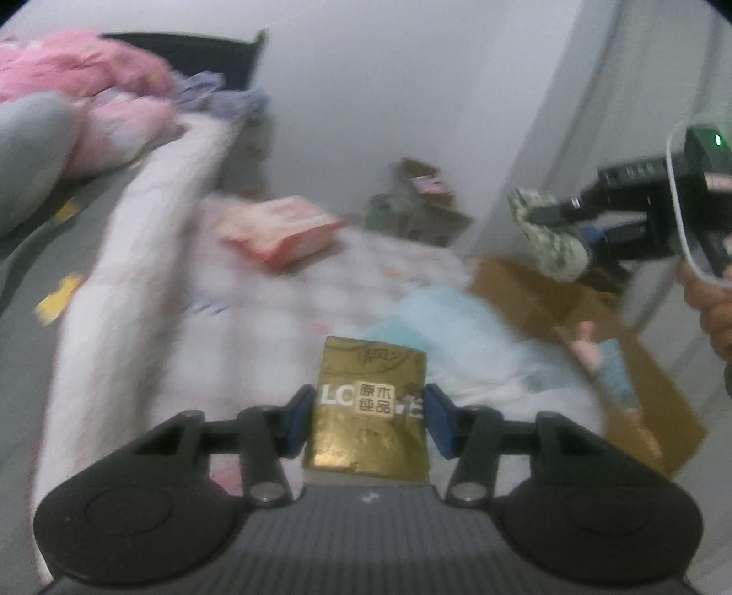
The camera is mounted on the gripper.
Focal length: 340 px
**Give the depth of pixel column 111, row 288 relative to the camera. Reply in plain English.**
22 cm, roughly.

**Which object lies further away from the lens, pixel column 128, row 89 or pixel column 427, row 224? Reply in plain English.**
pixel column 427, row 224

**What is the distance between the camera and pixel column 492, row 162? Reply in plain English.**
Somewhere near 162 cm.

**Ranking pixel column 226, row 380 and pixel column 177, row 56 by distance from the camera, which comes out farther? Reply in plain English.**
I'd go with pixel column 177, row 56.

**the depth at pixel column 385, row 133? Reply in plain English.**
Somewhere near 180 cm.

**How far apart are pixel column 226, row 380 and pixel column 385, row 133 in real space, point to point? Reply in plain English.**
Around 190 cm.

